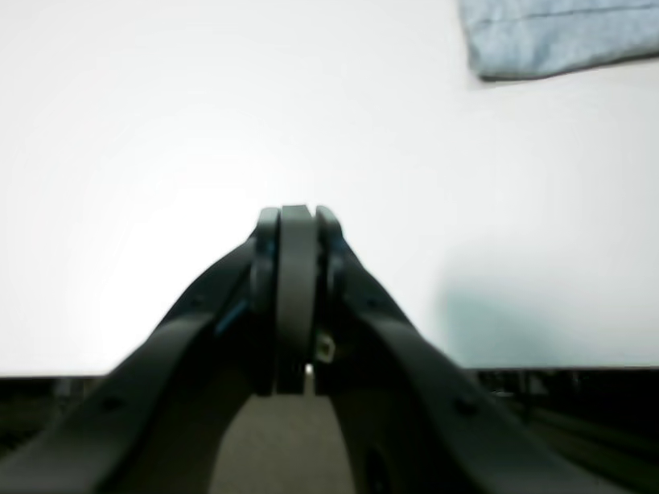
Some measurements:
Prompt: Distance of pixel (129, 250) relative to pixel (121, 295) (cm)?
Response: ~2.6 centimetres

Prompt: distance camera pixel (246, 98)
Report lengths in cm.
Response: Estimated at 25.3 centimetres.

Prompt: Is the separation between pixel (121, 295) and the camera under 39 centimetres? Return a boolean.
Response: true

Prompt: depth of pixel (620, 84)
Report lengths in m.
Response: Depth: 0.223 metres.

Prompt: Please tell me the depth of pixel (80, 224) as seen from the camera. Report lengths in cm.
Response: I'd estimate 25.6 centimetres.

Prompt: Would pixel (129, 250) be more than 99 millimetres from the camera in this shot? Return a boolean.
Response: true

